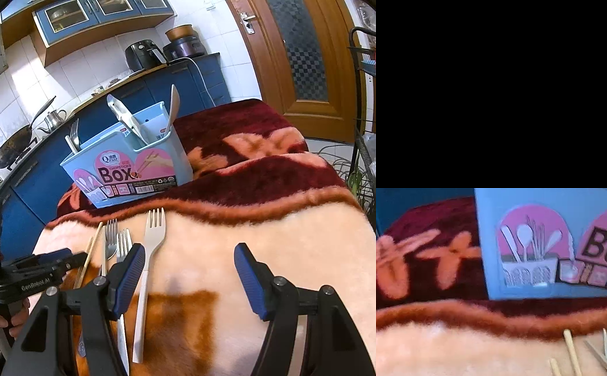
Along the viewing direction, how far away is the surface at x=377, y=316 (cm)? Answer: About 18.4 cm.
The light blue utensil box at x=573, y=247: more than 24 cm from the lens or not? Answer: Nope.
Which has the larger distance to the camera, the surface at x=429, y=196 or the surface at x=469, y=372? Answer: The surface at x=429, y=196.
Quick one: depth of the surface at x=449, y=299 (cm)? Answer: About 19.0 cm.
Please verify whether the lens is less than 25 cm from the surface at x=464, y=341. Answer: Yep.
what depth is the surface at x=586, y=228 at
In cm, please. Answer: About 13.9 cm.
Say the depth of the surface at x=563, y=209. In cm, please. Answer: About 13.2 cm.
